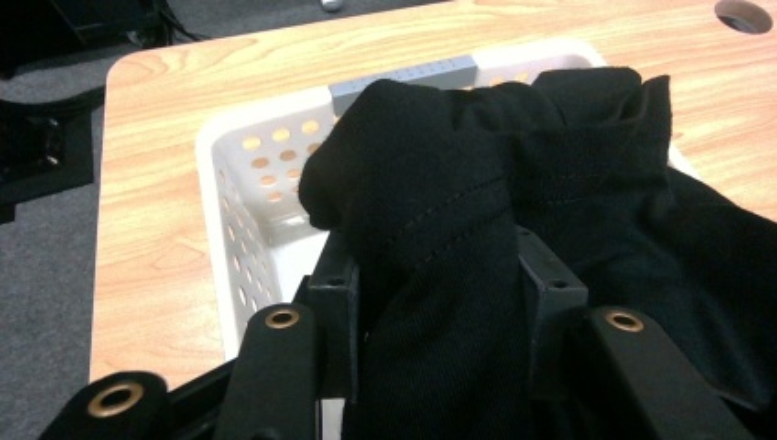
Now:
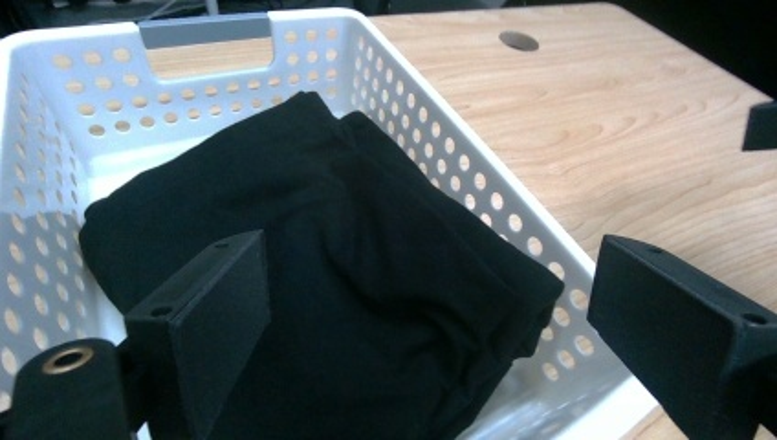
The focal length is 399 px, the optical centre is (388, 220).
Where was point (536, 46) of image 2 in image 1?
[768, 25]
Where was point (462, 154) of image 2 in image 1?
hidden
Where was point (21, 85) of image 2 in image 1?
[223, 189]
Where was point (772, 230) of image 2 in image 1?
out of view
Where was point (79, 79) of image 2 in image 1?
[265, 155]
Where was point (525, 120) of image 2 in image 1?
[758, 156]
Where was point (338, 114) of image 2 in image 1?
hidden
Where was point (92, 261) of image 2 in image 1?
hidden
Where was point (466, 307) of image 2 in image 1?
out of view
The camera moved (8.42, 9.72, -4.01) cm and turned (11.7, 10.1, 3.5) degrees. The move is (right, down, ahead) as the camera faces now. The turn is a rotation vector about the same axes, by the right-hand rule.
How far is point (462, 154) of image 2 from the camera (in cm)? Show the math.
Same point in image 1: hidden, so can't triangulate
Depth by eye ~ 21.6 cm
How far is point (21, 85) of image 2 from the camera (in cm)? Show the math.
Same point in image 1: (223, 189)
Lens distortion: small
Without the rotation = (223, 189) rotated by (-11.7, -10.1, -3.5) degrees = (132, 286)
Shift in y = 286 - 85 = 201 px
Pixels from centre = 286 - 220 = 66 px
Depth = (focal length * move down - pixels from centre * move ahead) / shift = (399 * 9.72 - 66 * (-4.01)) / 201 = (3878.28 - (-264.66)) / 201 = 4142.94 / 201 = 20.6 cm
